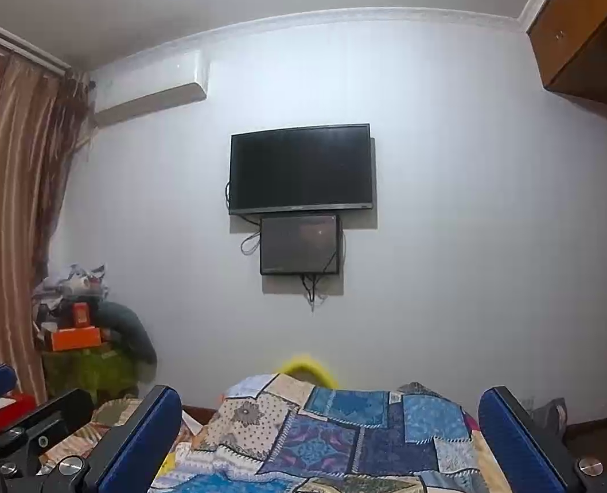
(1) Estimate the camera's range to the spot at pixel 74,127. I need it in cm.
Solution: That's 208.6 centimeters.
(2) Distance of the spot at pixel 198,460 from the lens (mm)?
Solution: Close to 725 millimeters.
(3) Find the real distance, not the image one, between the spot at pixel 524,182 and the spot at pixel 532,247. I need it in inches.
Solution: Best guess: 13.6 inches.
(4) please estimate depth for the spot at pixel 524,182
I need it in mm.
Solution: The spot at pixel 524,182 sits about 1601 millimeters away.
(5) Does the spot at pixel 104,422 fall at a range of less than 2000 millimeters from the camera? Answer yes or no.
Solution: Yes.
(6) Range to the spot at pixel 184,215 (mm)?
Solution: It's roughly 1951 millimeters from the lens.
